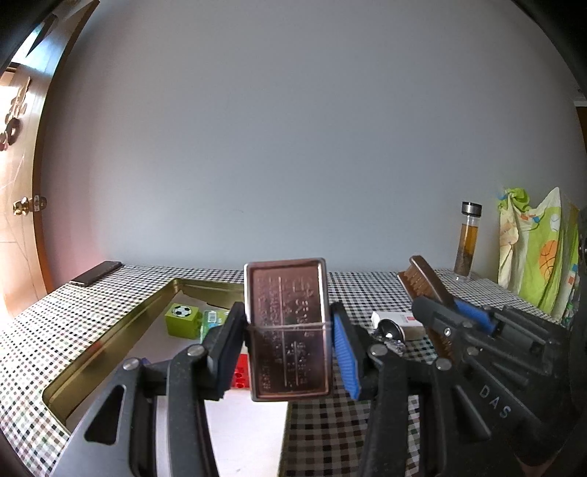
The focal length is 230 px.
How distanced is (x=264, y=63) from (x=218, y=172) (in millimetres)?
310

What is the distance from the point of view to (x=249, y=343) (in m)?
0.10

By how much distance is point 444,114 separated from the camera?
1.462ft

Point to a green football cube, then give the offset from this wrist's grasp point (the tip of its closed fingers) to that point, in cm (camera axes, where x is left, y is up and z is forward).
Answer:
[182, 319], offset (12.5, -4.9, 10.9)

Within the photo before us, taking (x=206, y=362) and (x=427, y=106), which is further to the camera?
(x=427, y=106)

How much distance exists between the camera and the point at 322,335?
10.2 cm

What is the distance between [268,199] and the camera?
1.654 ft

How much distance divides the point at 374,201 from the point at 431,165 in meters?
0.21

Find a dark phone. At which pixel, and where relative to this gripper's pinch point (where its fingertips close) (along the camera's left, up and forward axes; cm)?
(95, 273), offset (46.2, -2.2, 26.4)

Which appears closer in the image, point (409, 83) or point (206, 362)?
point (206, 362)

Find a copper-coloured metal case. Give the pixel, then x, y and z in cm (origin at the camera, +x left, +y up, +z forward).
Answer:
(288, 327), at (-0.1, -3.7, 10.3)

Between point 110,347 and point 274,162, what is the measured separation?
0.47 m

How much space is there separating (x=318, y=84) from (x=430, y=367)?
0.58m

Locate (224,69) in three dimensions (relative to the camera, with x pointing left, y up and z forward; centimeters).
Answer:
(15.7, 45.7, 41.3)

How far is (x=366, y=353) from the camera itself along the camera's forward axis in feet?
0.25

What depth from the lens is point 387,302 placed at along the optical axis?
15.01 inches

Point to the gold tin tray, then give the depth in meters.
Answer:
(110, 334), 0.172 meters

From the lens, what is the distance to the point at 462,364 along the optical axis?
7.0 centimetres

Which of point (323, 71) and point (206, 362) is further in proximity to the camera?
point (323, 71)

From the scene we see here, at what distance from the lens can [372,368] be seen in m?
0.07

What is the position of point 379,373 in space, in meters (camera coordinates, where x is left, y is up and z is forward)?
(-0.032, -0.042, 0.064)
